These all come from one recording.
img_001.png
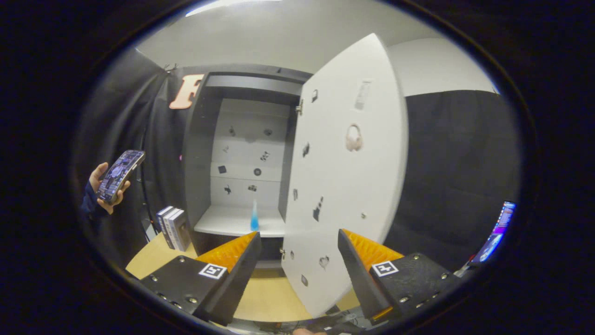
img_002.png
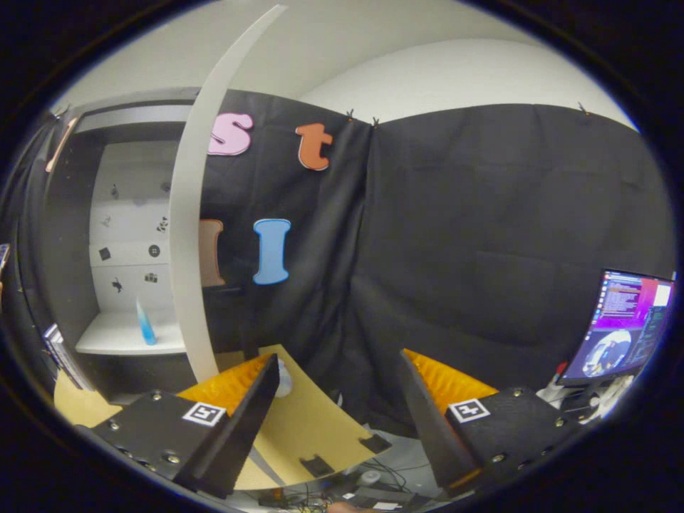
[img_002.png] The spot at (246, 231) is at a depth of 96.0cm.
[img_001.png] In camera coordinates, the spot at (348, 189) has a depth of 22.2cm.
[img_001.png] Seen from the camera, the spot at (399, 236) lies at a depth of 87.1cm.
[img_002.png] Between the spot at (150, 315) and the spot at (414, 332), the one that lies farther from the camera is the spot at (414, 332).
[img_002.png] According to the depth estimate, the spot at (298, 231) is 111.5cm from the camera.
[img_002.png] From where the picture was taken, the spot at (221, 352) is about 95.8cm away.
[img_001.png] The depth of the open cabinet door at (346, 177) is 22.9cm.
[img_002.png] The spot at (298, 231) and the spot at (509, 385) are 123.9cm apart.
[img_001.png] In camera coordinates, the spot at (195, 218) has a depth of 44.9cm.
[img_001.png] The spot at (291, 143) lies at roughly 67.0cm from the camera.
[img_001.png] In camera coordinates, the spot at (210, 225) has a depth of 47.6cm.
